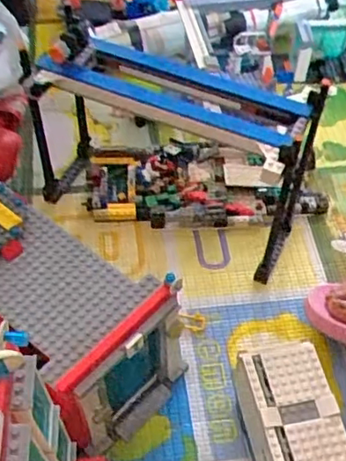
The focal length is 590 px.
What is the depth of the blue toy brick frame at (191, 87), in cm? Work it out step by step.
Edges: (42, 55), (293, 139)
Physical span: about 24.9 cm
Span in the image = sqrt((293 - 42)^2 + (139 - 55)^2) = 265 px
Depth = focal length * physical span / span in the image = 590 * 24.9 / 265 = 55.4 cm
